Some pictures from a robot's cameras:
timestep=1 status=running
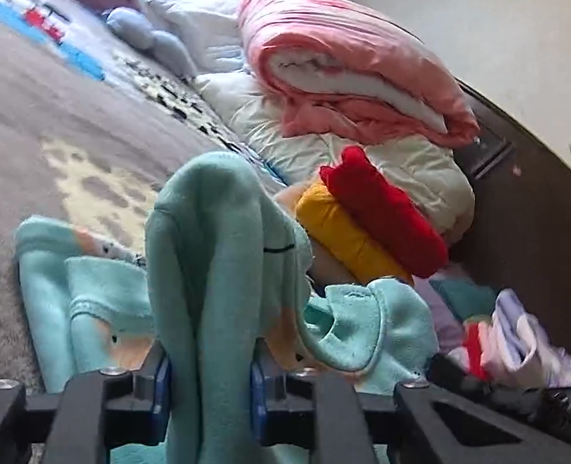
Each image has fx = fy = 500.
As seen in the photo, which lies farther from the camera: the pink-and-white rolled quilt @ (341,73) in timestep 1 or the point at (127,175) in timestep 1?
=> The pink-and-white rolled quilt @ (341,73) in timestep 1.
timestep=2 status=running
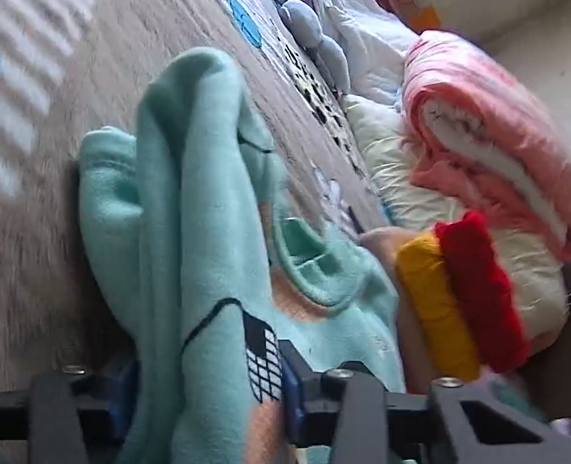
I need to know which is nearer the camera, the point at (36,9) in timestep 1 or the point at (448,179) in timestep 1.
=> The point at (36,9) in timestep 1.
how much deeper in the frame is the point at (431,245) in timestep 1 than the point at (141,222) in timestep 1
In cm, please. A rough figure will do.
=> ~23 cm.
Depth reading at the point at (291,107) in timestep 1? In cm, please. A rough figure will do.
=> ~104 cm.
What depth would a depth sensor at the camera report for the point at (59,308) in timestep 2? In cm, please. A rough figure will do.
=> ~14 cm.
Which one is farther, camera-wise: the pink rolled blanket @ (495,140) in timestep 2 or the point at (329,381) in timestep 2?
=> The pink rolled blanket @ (495,140) in timestep 2.
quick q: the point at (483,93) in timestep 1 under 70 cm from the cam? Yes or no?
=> No.
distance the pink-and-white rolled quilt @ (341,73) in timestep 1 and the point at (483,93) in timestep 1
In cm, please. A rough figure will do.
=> ~64 cm.
